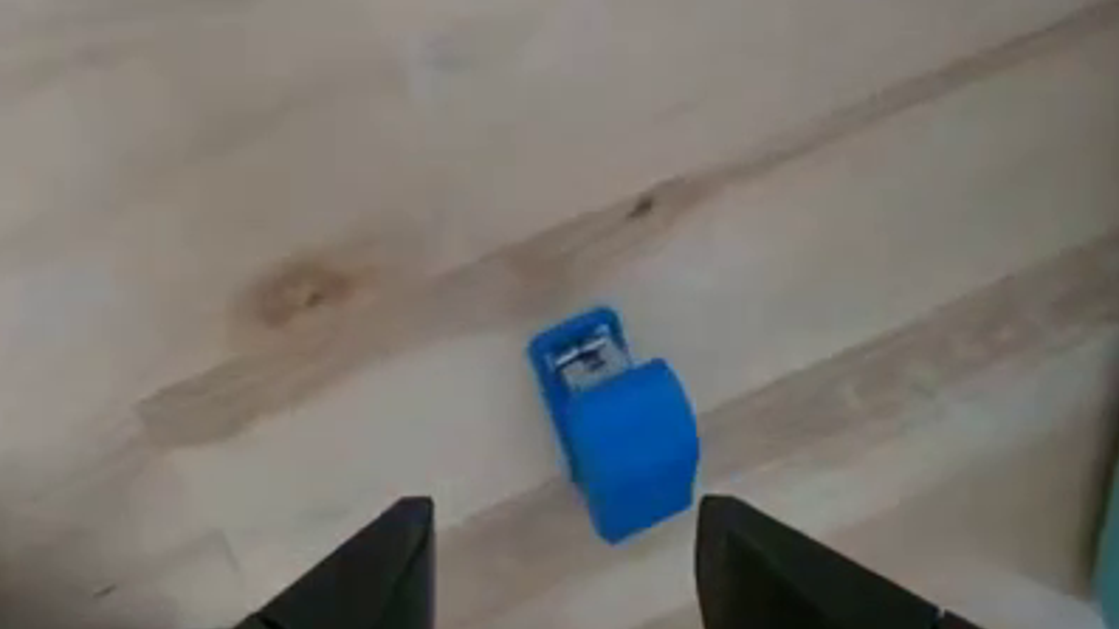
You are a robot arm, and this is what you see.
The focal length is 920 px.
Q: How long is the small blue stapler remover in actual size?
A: 3.7 cm
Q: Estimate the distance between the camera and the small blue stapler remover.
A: 14.3 cm
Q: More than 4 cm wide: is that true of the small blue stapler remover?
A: no
